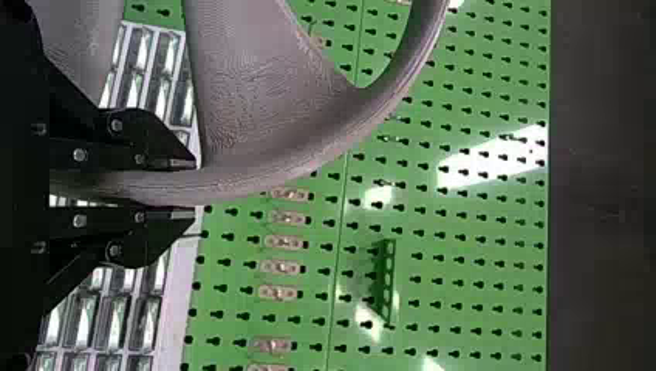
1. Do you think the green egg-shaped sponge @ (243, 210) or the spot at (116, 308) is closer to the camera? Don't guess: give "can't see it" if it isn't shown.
can't see it
